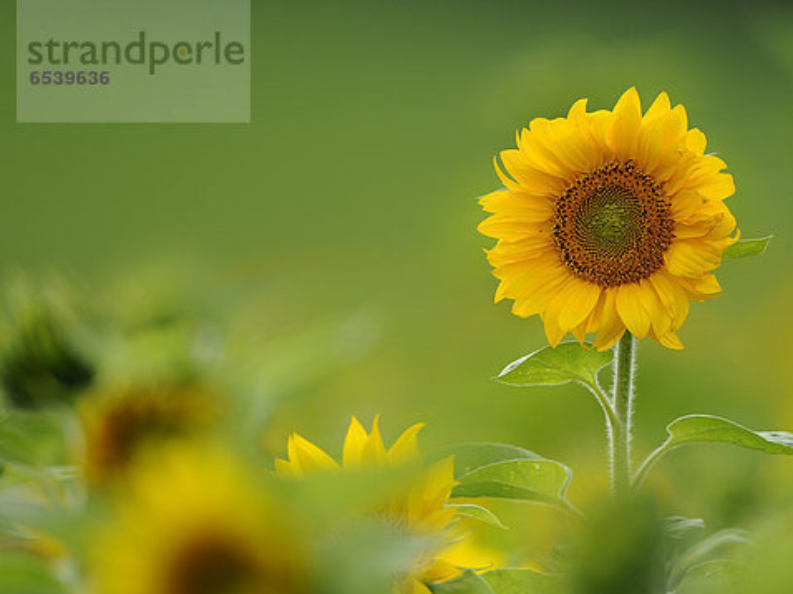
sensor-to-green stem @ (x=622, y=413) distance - 1.022 meters
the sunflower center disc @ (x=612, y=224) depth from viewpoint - 1.051 meters
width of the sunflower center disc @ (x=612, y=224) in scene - 0.072 meters
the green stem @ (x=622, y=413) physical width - 0.013 meters
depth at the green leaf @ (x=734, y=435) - 0.967 meters
